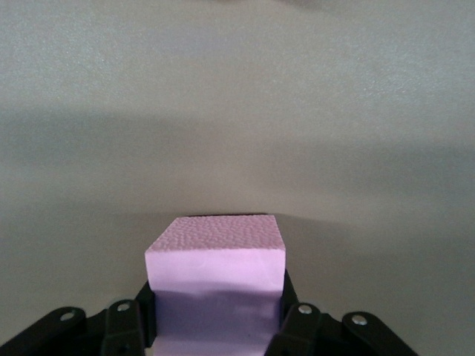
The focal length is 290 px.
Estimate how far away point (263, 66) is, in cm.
16.1
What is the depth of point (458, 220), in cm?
18.3
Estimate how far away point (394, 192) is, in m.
0.179
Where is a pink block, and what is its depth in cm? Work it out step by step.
Pixel: (217, 267)
Edges: (150, 285), (283, 285)
Size in pixels = 283 - 150 = 133 px
Actual size ≈ 6.0 cm
Distance = focal length · actual size / size in pixels = 290 · 6.0 / 133 = 13.1 cm
